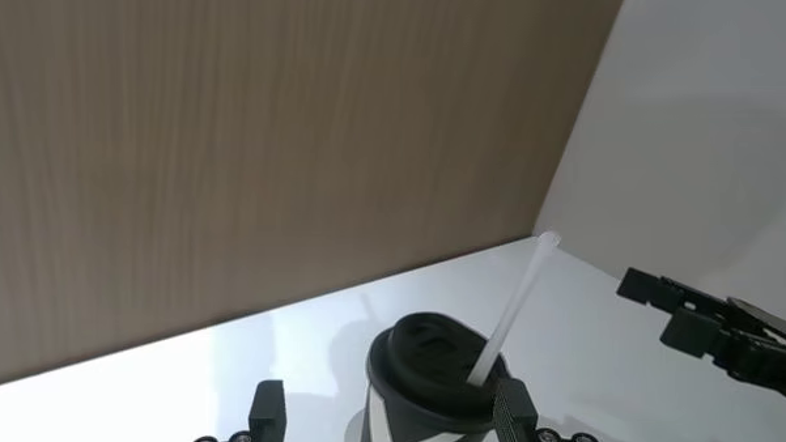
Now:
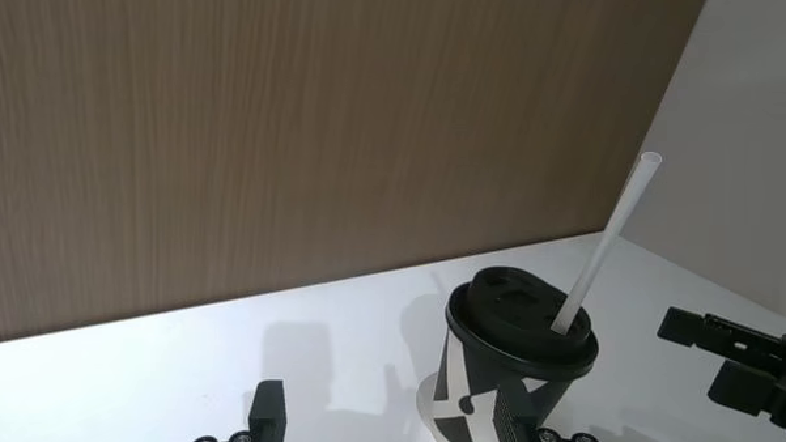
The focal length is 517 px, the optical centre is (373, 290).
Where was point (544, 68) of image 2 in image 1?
[462, 91]
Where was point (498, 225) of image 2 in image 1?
[425, 241]
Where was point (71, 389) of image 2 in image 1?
out of view
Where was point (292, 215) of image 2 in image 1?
[210, 252]
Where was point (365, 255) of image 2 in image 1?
[291, 283]
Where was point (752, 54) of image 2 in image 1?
[653, 74]
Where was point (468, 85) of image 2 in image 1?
[388, 112]
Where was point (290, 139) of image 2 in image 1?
[204, 178]
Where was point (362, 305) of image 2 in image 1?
[289, 338]
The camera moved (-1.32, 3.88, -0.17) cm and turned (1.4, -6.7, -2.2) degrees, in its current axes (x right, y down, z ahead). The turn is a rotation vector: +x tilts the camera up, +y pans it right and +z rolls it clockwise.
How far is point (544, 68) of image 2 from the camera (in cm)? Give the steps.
In image 1: (462, 91)
Lens distortion: small
With the camera's turn undone = (462, 91) rotated by (-1.4, 6.7, 2.2) degrees = (532, 105)
Disparity in y = 105 - 68 = 37 px
Pixels from centre = 105 - 290 = -185 px
Depth = (focal length * move down - pixels from centre * move ahead) / disparity = (517 * 3.88 - (-185) * (-0.17)) / 37 = (2005.96 - 31.45) / 37 = 1974.51 / 37 = 53.4 cm
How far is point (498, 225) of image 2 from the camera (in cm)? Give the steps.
In image 1: (425, 241)
Lens distortion: small
With the camera's turn undone = (425, 241) rotated by (-1.4, 6.7, 2.2) degrees = (489, 256)
Disparity in y = 256 - 225 = 31 px
Pixels from centre = 256 - 290 = -34 px
Depth = (focal length * move down - pixels from centre * move ahead) / disparity = (517 * 3.88 - (-34) * (-0.17)) / 31 = (2005.96 - 5.78) / 31 = 2000.18 / 31 = 64.5 cm
